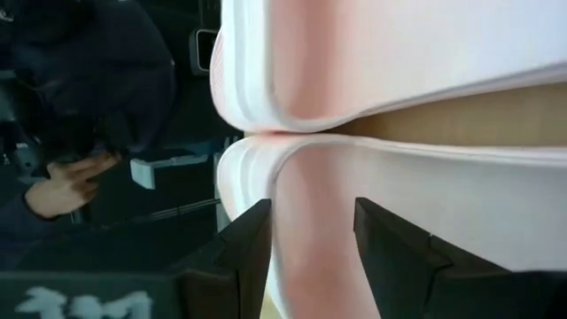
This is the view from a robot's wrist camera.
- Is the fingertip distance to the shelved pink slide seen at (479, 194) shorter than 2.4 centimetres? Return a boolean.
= false
